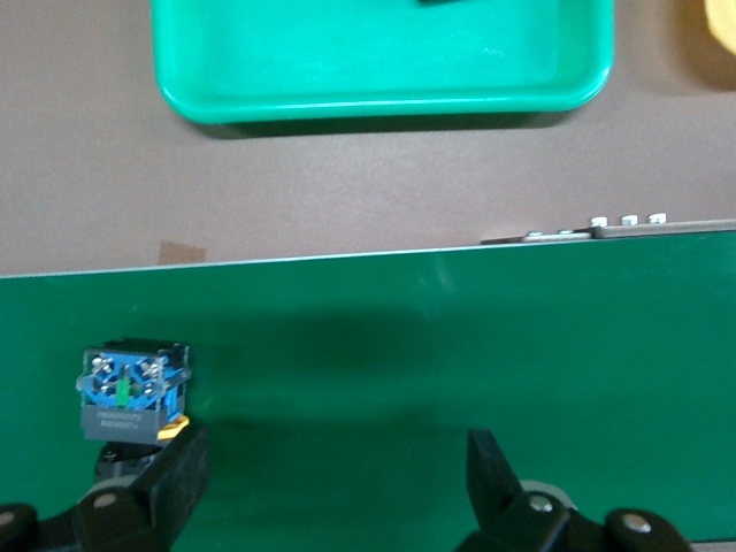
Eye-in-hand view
Which side of the fingers is the green tray at (236, 60) on, and how far over, in mm? Tell me briefly.

About 69 mm to the left.

Along the line the hand is pointing, how far ahead of the fingertips does the green tray at (236, 60) lie, in mm? Tell me briefly.

The green tray at (236, 60): 125 mm.

What up/down adjustment of the end effector, in its own frame, centers it on the green tray at (236, 60), in mm? Tell me briefly.

178 mm up relative to the gripper axis.

